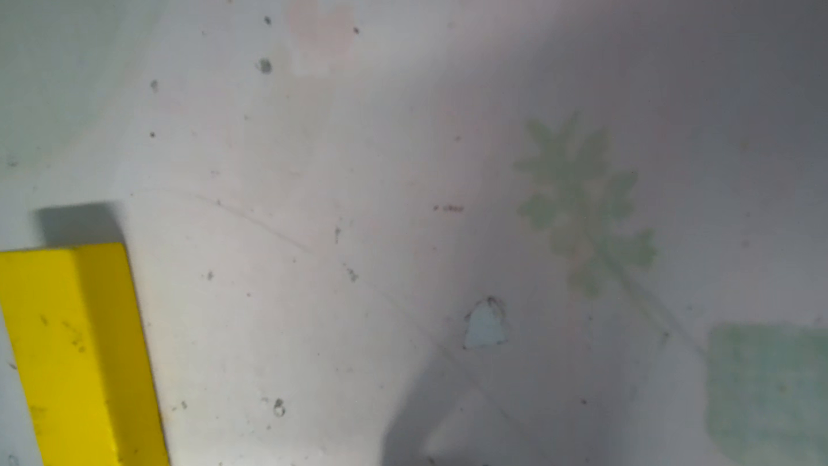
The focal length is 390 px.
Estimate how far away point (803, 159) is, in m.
0.068
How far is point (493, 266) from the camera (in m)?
0.085
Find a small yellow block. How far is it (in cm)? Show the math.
Location: (62, 289)
Opposite edges: (34, 426), (155, 397)
Size in the image = sqrt((155 - 34)**2 + (426 - 397)**2) = 124 px
Physical size ~ 3.2 cm
Depth = focal length * physical size / size in the image = 390 * 3.2 / 124 = 10.1 cm
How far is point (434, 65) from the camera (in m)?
0.080
